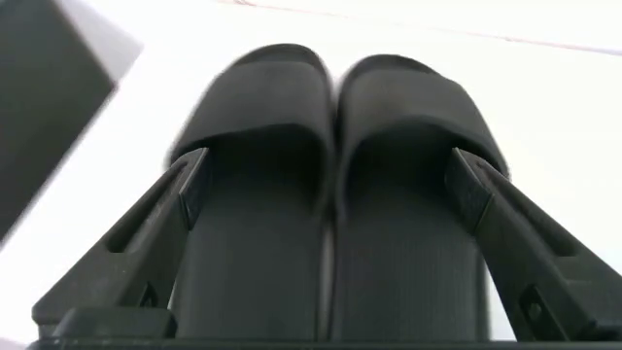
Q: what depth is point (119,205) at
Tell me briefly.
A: Measured from the camera, point (119,205) is 0.247 metres away.
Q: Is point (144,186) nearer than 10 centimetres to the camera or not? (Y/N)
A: N
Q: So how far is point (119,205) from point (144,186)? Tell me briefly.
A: distance from point (119,205) to point (144,186) is roughly 0.023 metres
